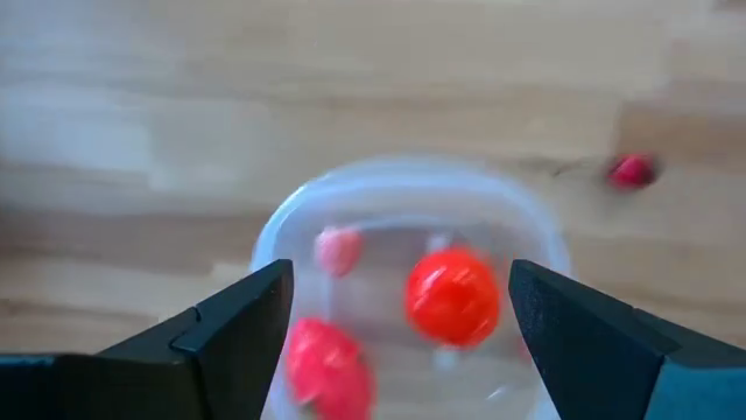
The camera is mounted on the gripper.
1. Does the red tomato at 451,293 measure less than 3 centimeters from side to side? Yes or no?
no
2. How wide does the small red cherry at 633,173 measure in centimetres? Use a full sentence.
The width of the small red cherry at 633,173 is 2.9 centimeters.
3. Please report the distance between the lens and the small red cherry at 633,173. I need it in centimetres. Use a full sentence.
The small red cherry at 633,173 has a depth from the camera of 23.0 centimeters.
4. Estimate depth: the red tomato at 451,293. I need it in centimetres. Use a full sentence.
The camera is separated from the red tomato at 451,293 by 20.6 centimeters.
